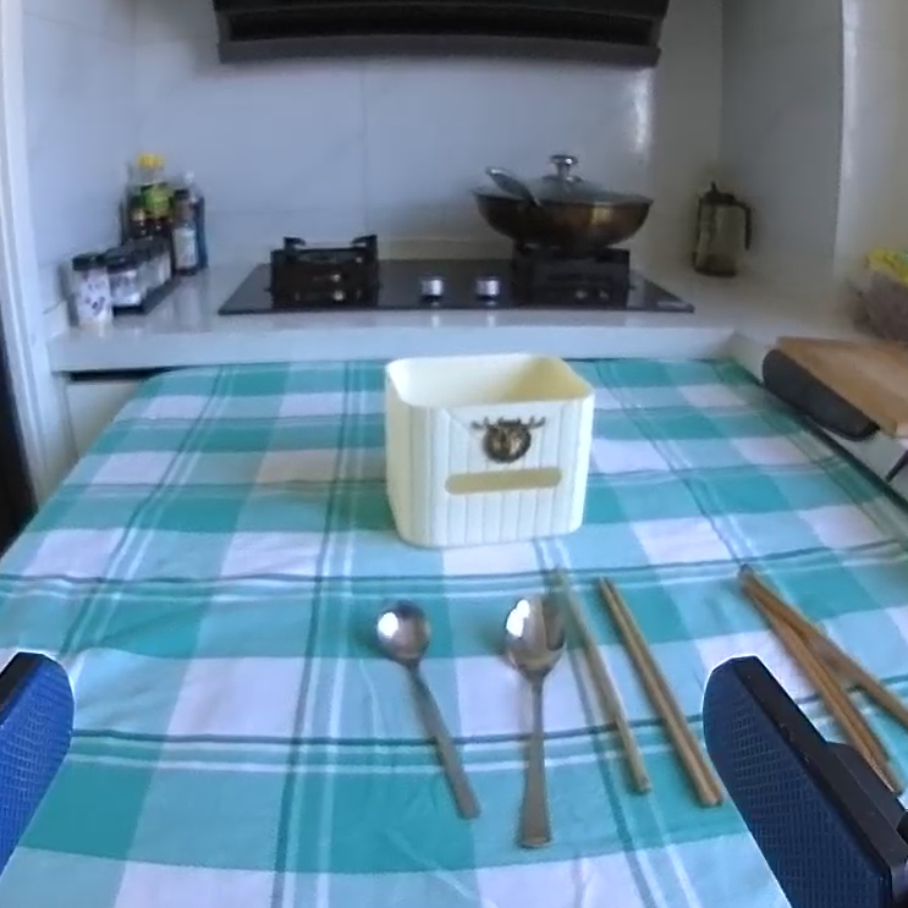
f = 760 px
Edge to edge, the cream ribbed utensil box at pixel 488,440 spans 16.2 centimeters.
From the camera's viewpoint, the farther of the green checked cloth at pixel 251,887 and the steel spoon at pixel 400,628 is the steel spoon.
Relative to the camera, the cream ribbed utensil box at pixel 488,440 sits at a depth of 57.5 centimeters.
